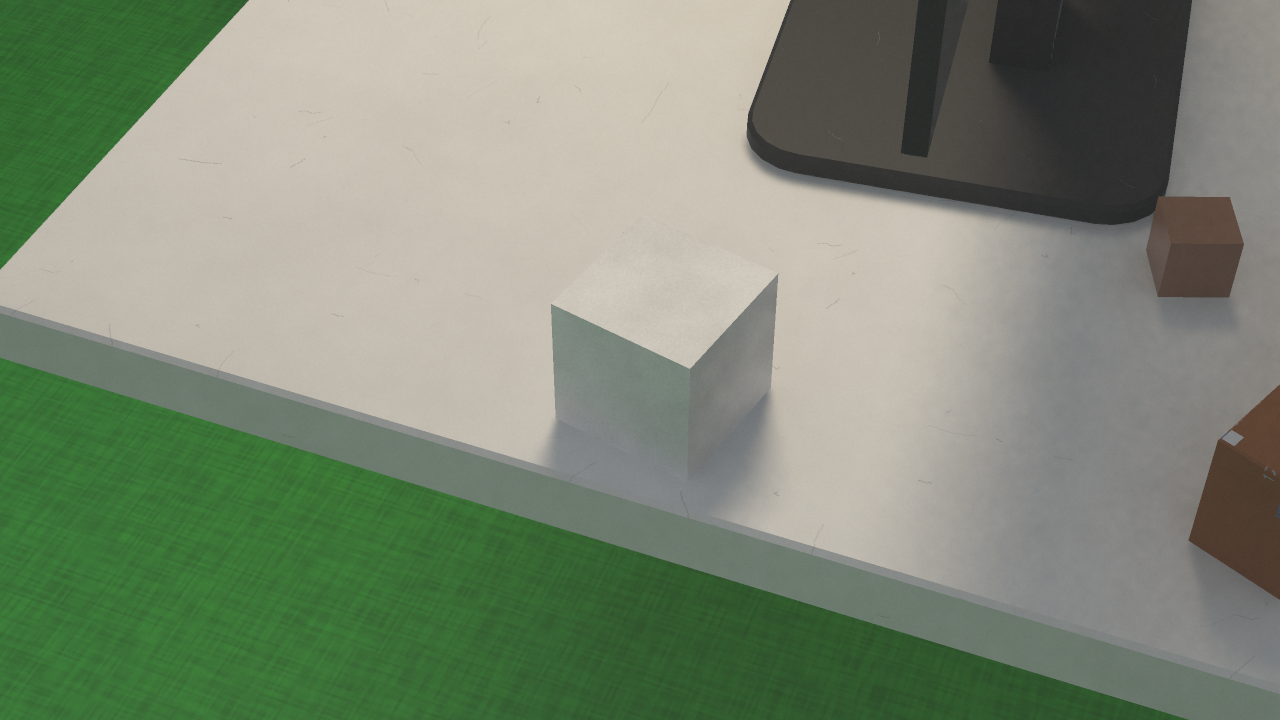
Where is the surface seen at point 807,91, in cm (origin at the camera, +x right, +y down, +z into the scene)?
(6.9, -11.1, 83.7)

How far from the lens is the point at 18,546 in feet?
6.043

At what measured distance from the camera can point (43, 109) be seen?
2.302 meters

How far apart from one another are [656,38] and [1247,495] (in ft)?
1.153

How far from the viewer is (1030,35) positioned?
0.836m

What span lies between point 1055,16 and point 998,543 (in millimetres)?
256

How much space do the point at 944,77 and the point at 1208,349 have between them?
0.629ft

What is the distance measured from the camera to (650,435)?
2.268 feet

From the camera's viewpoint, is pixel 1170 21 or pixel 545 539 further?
pixel 545 539

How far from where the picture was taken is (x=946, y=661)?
175.0 cm

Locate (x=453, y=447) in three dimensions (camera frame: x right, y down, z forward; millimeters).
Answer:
(-65, 31, 710)

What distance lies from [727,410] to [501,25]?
26.4 cm

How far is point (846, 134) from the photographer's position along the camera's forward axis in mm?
817

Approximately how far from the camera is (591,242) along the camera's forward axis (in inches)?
30.90

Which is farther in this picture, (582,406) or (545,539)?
(545,539)

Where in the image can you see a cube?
(1194, 247)

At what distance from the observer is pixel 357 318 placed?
75.4cm

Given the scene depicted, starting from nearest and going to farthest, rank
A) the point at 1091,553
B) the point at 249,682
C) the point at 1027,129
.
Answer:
the point at 1091,553 → the point at 1027,129 → the point at 249,682
